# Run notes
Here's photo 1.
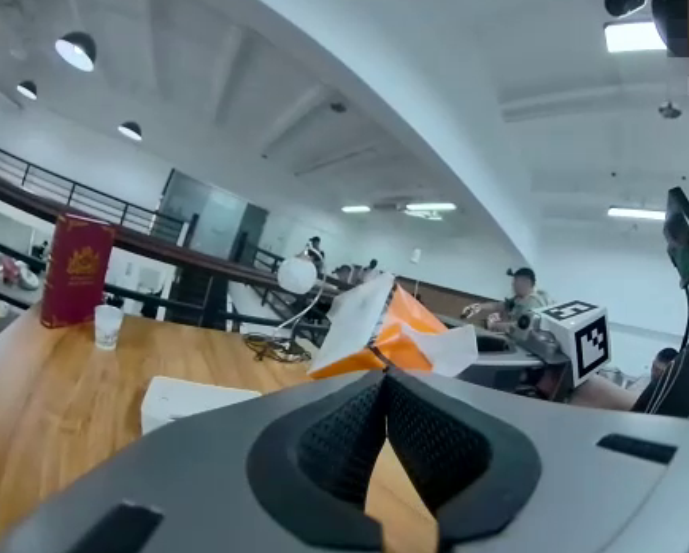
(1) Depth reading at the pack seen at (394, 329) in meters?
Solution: 0.18 metres
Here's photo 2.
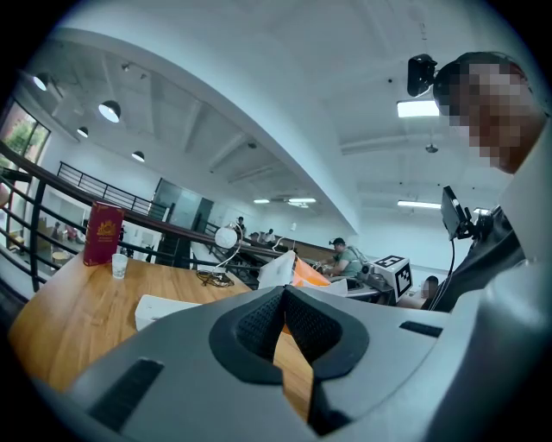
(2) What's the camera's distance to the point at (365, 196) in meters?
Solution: 3.88 metres
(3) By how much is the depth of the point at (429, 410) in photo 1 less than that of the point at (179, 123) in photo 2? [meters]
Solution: 2.88 metres
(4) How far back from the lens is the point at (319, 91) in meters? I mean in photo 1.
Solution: 2.96 metres
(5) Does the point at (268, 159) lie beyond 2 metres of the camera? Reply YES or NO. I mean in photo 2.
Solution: YES
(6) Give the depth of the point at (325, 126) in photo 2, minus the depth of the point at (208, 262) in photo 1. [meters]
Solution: 1.19 metres
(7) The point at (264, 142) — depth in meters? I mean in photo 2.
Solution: 1.43 metres
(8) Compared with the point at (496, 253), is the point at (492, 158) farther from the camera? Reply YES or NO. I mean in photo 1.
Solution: NO
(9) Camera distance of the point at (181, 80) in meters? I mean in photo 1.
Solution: 3.48 metres
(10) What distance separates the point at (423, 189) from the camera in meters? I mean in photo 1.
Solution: 4.76 metres
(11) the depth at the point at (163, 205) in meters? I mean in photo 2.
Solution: 4.53 metres
